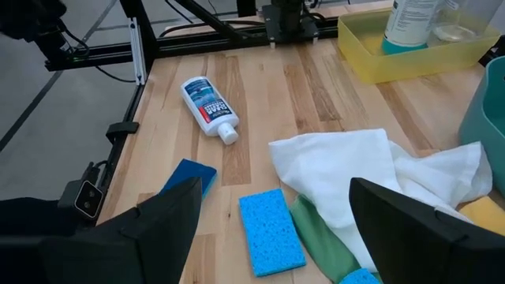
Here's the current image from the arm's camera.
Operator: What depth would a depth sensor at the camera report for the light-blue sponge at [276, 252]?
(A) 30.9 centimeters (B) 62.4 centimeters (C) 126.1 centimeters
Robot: A
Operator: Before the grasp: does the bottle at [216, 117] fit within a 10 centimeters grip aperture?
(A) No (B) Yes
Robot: B
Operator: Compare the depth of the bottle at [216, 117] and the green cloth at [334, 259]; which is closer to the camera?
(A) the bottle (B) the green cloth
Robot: B
